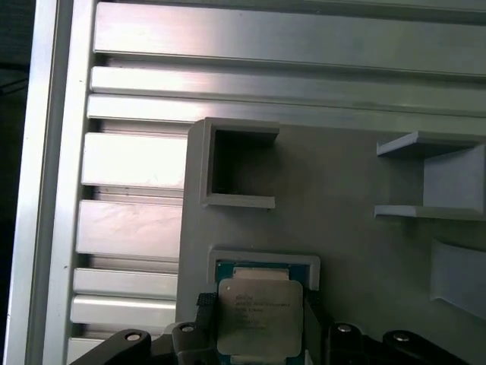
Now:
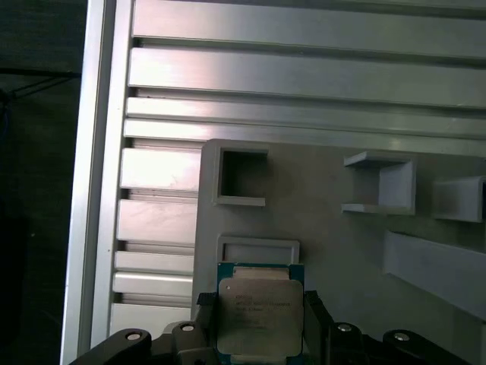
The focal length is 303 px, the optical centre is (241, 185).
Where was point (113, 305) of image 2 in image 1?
[70, 340]
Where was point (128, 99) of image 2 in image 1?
[94, 68]
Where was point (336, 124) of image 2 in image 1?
[366, 102]
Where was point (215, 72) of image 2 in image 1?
[208, 34]
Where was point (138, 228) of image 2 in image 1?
[105, 237]
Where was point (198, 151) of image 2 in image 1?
[184, 136]
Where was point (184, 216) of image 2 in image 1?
[165, 221]
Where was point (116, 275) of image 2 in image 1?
[75, 300]
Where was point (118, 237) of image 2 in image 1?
[78, 250]
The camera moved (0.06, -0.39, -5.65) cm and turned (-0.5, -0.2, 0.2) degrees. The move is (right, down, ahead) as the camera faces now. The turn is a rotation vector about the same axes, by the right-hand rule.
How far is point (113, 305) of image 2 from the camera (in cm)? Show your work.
In image 1: (70, 340)
Lens distortion: small
Without the rotation = (70, 340) rotated by (0.5, 0.2, -0.2) degrees = (73, 337)
Parallax in x = 73 - 113 = -40 px
Pixels from centre = 73 - 241 = -168 px
Depth = (focal length × move right - pixels from centre × move ahead) / parallax = (303 × 0.06 - (-168) × (-5.65)) / (-40) = (18.18 - 949.2) / (-40) = -931.02 / (-40) = 23.3 cm
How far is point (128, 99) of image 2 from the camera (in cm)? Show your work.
In image 1: (94, 68)
Lens distortion: small
Without the rotation = (94, 68) rotated by (0.5, 0.2, -0.2) degrees = (94, 66)
Parallax in x = 94 - 128 = -34 px
Pixels from centre = 94 - 241 = -147 px
Depth = (focal length × move right - pixels from centre × move ahead) / parallax = (303 × 0.06 - (-147) × (-5.65)) / (-34) = (18.18 - 830.55) / (-34) = -812.37 / (-34) = 23.9 cm
